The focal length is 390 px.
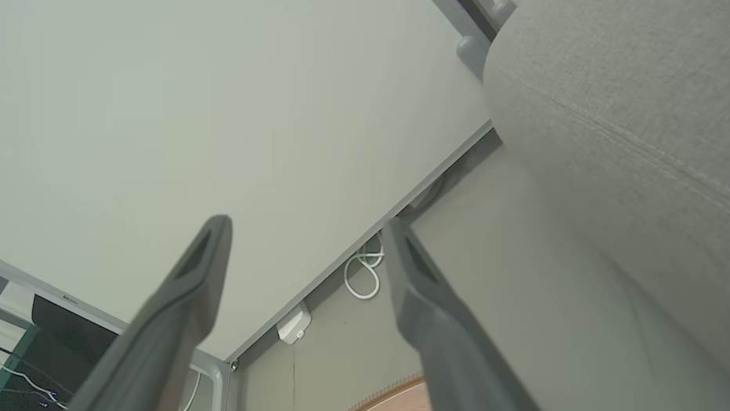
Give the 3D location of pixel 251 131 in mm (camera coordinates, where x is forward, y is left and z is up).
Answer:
(706, 215, 141)

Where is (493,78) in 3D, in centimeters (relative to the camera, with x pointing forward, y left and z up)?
(41.9, -13.1, 13.1)

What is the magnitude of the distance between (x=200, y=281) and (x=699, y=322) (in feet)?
1.058

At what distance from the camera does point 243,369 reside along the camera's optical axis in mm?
1069

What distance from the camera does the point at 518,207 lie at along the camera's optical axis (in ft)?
2.408

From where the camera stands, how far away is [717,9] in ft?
0.741

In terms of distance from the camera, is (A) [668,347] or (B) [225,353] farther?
(B) [225,353]

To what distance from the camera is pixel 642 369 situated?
18.54 inches

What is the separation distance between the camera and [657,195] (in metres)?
0.235

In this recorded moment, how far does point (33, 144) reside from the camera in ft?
2.038

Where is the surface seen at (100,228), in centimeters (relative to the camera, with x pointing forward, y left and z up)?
(73.3, 55.5, -4.9)

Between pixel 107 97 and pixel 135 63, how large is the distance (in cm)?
8.4

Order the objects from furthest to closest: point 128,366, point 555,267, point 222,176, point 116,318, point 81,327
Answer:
point 81,327 → point 116,318 → point 222,176 → point 555,267 → point 128,366

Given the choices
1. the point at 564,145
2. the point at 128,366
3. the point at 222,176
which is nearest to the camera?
the point at 128,366

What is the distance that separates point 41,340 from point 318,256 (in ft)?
4.798

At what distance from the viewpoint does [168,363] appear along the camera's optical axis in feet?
0.204

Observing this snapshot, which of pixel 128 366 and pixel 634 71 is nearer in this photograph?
pixel 128 366

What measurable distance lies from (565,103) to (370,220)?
58.8 cm

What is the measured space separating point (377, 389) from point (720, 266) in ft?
1.994

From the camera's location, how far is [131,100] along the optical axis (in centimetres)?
62.9

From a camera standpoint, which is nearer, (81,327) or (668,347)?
(668,347)

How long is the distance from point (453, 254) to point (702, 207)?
0.574 metres

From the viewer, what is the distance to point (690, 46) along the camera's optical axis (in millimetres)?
229
